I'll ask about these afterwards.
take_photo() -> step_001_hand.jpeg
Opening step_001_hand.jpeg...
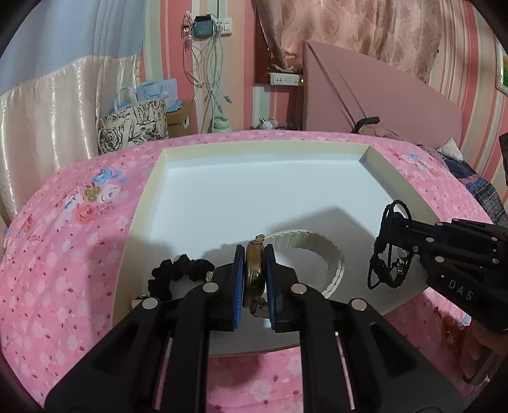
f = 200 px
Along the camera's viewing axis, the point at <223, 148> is 25.7 cm out.
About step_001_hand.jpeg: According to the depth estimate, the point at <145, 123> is 49.5 cm from the camera.
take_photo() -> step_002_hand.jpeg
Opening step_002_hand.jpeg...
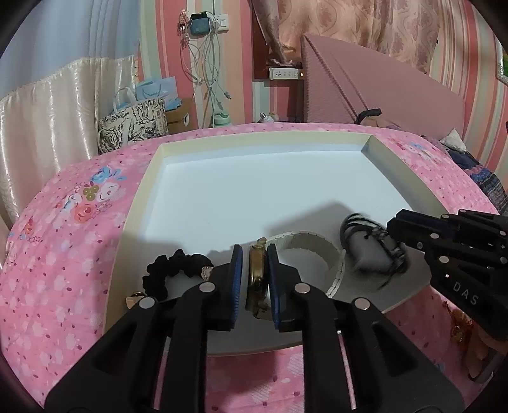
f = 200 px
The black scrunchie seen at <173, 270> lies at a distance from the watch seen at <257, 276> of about 7.1 cm.
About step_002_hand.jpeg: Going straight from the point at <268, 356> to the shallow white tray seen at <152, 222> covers 16.1 cm.
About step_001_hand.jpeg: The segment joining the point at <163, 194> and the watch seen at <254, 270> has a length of 17.2 cm.
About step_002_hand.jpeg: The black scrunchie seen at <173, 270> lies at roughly 13.1 cm from the camera.
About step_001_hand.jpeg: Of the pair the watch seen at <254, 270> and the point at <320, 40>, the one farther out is the point at <320, 40>.
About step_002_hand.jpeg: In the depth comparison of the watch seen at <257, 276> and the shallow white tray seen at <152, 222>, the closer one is the watch.
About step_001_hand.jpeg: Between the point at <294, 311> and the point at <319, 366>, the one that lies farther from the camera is the point at <294, 311>.
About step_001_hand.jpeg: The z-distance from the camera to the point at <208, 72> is 75.6 cm.
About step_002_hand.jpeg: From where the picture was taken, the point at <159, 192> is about 21.3 cm away.
